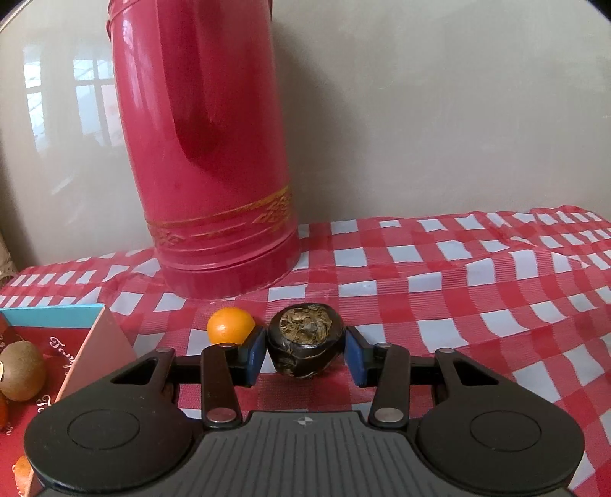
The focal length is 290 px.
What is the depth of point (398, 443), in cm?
5.1
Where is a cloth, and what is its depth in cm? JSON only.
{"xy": [512, 289], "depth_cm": 20.6}
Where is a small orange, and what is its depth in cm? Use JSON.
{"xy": [232, 325], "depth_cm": 17.8}
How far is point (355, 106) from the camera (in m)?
0.300
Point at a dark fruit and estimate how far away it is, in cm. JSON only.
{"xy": [304, 333], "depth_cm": 13.8}
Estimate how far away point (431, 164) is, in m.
0.335
